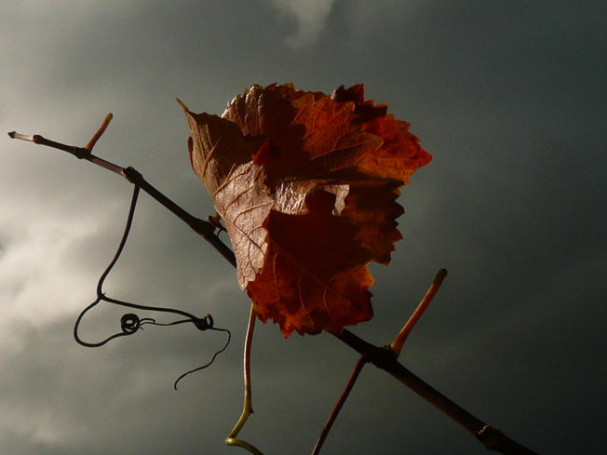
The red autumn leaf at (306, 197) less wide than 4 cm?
no
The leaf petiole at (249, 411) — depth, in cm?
41.9
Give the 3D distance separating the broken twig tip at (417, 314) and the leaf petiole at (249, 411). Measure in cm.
6.9
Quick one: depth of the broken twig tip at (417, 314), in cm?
40.3
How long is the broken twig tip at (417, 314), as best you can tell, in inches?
1.3
